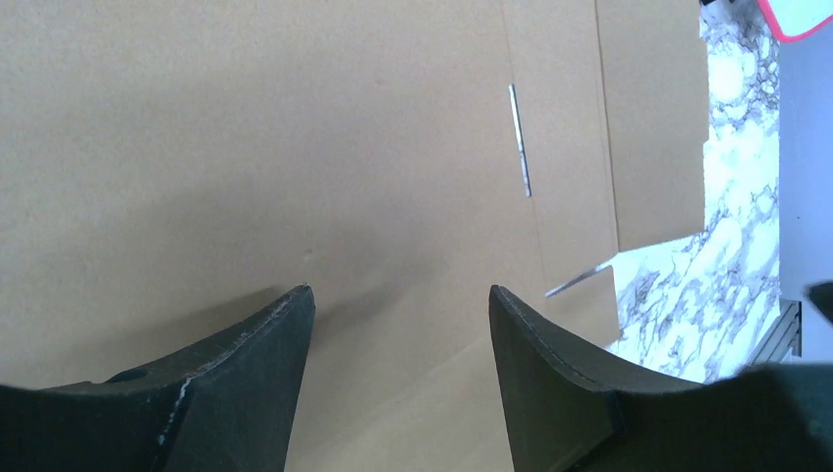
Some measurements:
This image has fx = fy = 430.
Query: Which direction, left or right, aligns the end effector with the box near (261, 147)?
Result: Should be left.
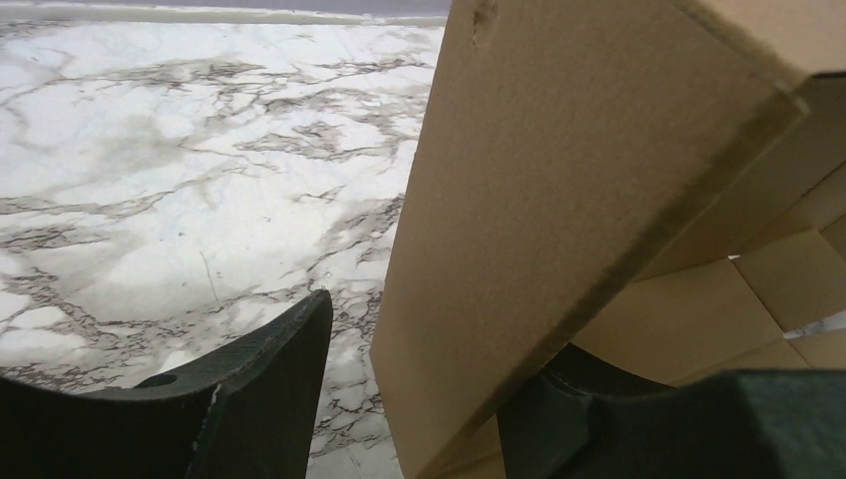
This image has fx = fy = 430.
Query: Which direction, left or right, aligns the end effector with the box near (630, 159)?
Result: Should be right.
